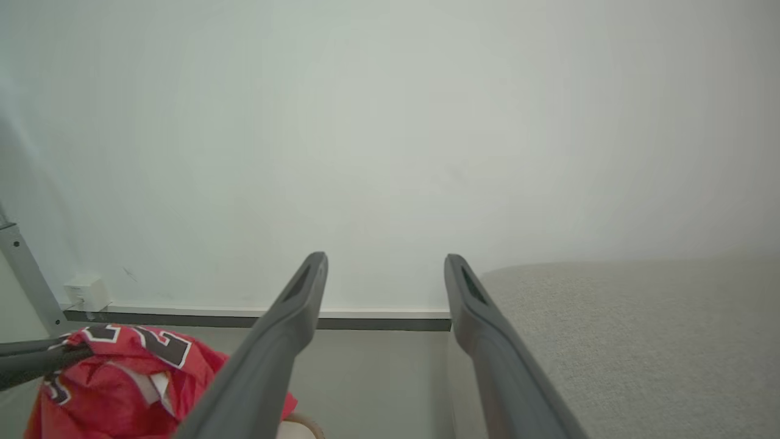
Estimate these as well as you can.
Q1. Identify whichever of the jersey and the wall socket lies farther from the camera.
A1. the wall socket

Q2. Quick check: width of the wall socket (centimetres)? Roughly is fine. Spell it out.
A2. ten centimetres

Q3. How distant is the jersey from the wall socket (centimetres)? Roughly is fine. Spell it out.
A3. eighty-seven centimetres

